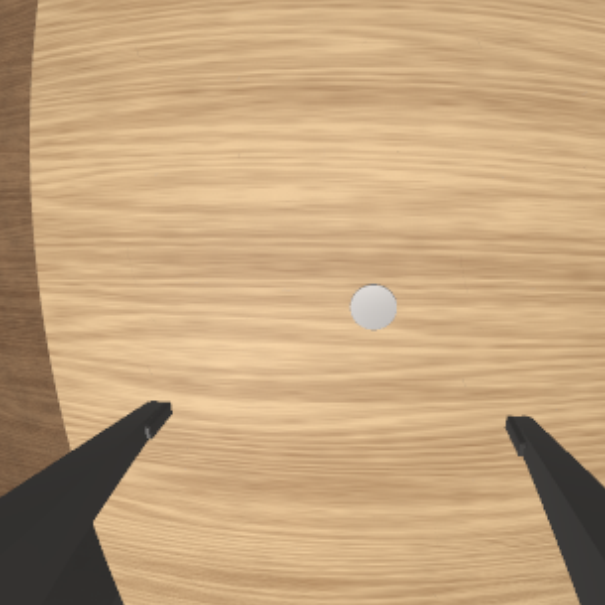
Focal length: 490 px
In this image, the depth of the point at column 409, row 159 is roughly twenty-one centimetres.
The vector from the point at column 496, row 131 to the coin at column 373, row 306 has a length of ten centimetres.
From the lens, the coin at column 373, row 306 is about twenty-two centimetres away.
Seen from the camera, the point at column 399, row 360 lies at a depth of twenty-three centimetres.
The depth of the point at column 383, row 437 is twenty-four centimetres.
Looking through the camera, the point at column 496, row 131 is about twenty centimetres away.
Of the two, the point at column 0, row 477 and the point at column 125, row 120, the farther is the point at column 0, row 477.
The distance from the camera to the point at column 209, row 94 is twenty-one centimetres.
